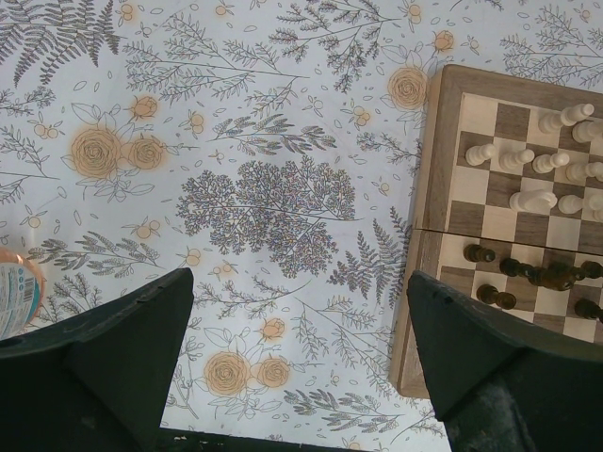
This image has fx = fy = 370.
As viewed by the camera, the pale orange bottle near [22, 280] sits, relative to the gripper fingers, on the left.
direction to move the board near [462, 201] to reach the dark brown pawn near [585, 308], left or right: right
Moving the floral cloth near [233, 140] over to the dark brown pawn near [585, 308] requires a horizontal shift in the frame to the right.
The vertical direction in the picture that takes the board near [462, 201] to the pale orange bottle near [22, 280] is down.
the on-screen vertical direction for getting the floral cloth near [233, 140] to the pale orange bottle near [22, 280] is down
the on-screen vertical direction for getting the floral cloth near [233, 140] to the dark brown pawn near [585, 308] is down
